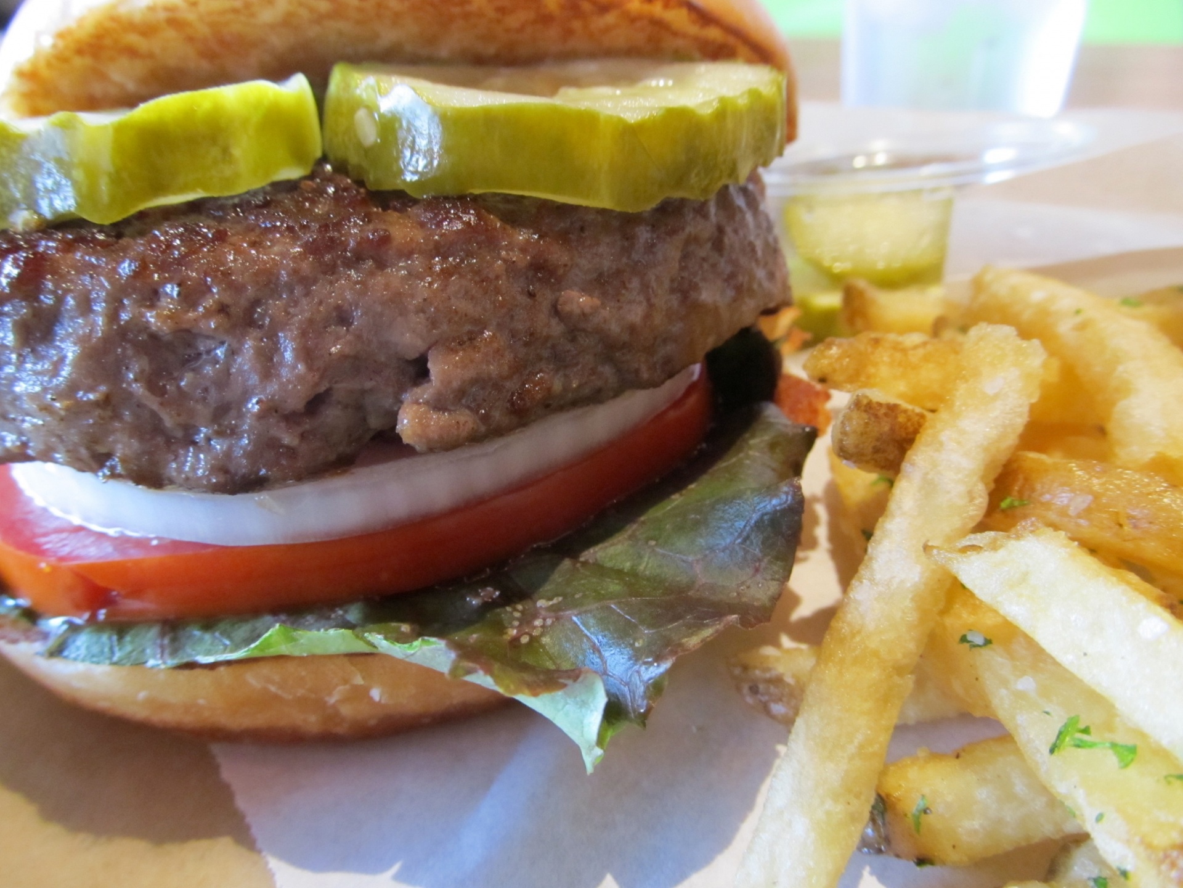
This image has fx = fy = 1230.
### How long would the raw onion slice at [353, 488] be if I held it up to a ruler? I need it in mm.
It comes to about 75mm.

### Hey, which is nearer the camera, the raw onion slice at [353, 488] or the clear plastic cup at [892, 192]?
The nearer one is the raw onion slice.

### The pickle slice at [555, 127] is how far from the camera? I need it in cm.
Approximately 12.4cm.

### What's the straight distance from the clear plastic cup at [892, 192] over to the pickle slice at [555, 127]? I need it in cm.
The distance is about 14.4cm.

